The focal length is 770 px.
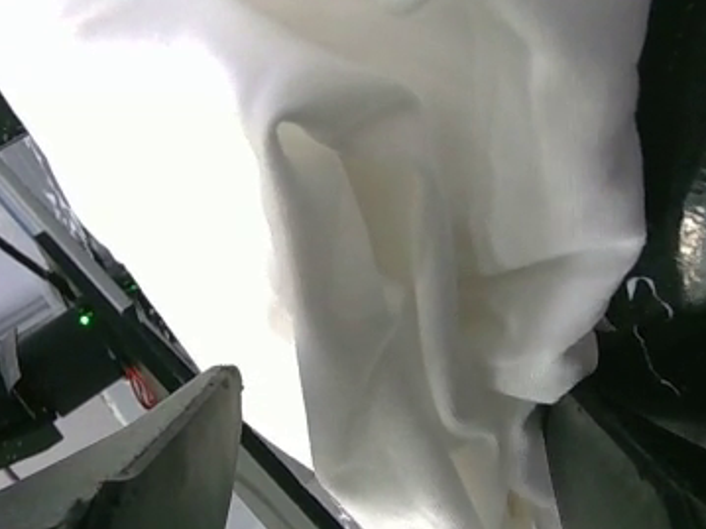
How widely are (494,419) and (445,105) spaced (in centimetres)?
5.7

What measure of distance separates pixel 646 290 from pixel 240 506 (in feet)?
1.738

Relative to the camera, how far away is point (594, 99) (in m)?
0.080

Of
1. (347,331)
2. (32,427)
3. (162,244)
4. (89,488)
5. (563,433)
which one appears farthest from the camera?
(32,427)

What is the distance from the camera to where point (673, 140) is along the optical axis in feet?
0.313

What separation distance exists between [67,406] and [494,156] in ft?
1.645

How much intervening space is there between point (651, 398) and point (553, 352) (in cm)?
2.6

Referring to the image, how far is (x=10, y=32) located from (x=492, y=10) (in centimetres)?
9.3

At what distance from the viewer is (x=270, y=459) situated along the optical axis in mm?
425

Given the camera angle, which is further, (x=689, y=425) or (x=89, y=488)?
(x=689, y=425)

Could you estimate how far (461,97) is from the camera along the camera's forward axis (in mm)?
94

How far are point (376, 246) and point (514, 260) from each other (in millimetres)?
19

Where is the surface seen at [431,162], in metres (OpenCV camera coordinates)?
(0.010, -0.013, 0.098)

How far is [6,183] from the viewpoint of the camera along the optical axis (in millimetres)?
621

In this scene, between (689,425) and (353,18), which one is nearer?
(353,18)

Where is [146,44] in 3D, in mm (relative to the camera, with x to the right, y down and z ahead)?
(-27, -29, 103)

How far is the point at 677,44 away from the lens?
0.088 meters

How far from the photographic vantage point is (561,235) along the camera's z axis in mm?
98

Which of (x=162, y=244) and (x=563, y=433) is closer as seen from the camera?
(x=563, y=433)

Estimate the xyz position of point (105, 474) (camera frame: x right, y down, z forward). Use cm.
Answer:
(-2.9, 2.4, 9.1)

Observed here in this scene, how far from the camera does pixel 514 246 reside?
10.4 cm

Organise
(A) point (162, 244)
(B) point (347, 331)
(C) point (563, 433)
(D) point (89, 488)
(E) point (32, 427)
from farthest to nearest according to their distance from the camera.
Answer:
1. (E) point (32, 427)
2. (A) point (162, 244)
3. (C) point (563, 433)
4. (B) point (347, 331)
5. (D) point (89, 488)

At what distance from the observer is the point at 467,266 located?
0.368ft
